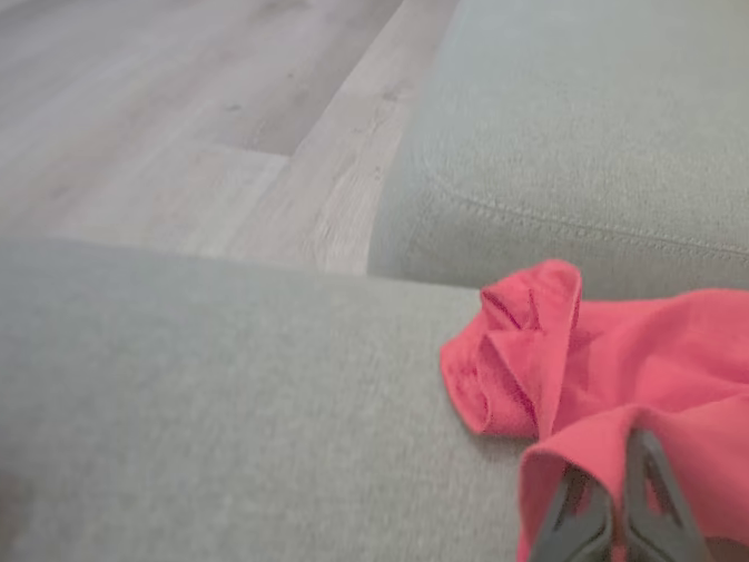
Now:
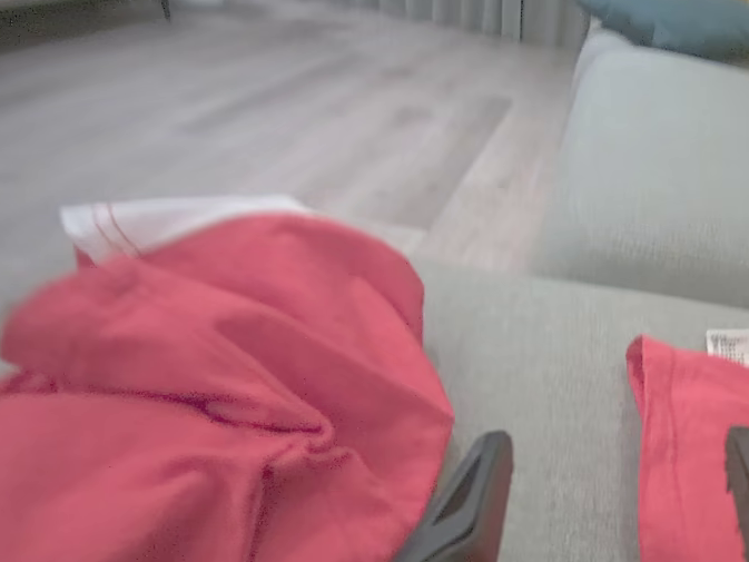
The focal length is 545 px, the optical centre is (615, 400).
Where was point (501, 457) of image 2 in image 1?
moved
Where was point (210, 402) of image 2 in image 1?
out of view
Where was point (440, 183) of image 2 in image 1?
[310, 93]
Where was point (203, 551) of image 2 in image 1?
out of view
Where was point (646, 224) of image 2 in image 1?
[514, 176]
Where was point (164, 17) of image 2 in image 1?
out of view
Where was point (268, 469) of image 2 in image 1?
out of view
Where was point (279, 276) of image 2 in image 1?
out of view
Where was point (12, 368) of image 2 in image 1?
out of view
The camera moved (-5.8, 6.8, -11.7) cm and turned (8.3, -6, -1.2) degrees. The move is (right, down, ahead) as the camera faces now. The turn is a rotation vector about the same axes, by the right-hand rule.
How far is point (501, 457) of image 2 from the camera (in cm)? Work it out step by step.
Same point in image 1: it moved, so can't triangulate
Depth by eye ≈ 9.7 cm
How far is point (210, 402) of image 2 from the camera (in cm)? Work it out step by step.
Same point in image 1: out of view, so can't triangulate
Depth by eye ≈ 15.4 cm
